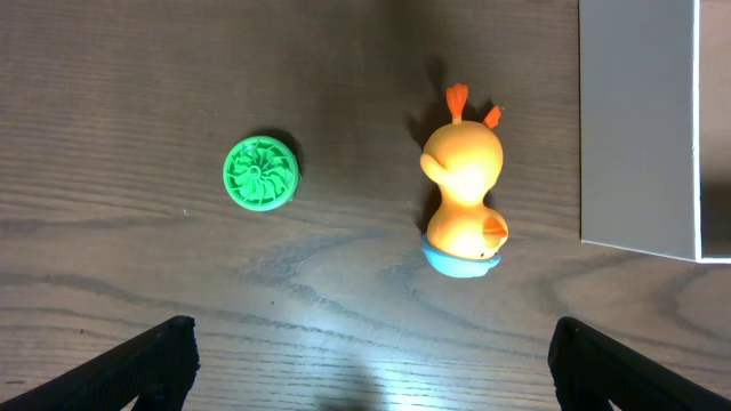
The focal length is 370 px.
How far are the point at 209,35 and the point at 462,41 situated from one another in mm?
192

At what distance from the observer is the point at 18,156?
0.279m

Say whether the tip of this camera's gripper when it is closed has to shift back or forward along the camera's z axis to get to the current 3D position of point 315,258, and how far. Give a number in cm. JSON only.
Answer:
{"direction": "forward", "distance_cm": 18.6}

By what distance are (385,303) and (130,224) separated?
0.665ft

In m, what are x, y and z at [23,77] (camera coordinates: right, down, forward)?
(-0.262, -0.098, 0.279)

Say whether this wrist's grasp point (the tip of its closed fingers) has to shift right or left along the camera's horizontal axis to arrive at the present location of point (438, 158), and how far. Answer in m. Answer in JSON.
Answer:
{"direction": "right", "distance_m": 0.045}

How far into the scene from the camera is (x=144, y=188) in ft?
0.917

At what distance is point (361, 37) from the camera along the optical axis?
0.281 meters

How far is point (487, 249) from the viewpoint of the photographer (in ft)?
0.764

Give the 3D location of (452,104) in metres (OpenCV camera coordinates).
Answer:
(0.054, -0.066, 0.239)

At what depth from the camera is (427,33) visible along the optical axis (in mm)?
281

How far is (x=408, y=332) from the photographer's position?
0.282 metres

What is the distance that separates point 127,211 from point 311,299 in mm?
155

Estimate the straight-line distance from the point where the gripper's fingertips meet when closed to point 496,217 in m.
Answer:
0.169

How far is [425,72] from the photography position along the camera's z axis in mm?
281

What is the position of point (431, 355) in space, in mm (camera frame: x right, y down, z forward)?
(47, 114, 282)

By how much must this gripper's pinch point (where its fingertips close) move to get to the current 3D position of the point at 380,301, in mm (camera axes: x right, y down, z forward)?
(10, 39, 187)

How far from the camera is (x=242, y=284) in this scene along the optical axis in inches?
11.06

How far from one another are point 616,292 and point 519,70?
0.613ft

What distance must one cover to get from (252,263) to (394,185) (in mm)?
122

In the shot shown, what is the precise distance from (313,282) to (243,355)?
0.254 ft

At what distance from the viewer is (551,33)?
0.282 meters
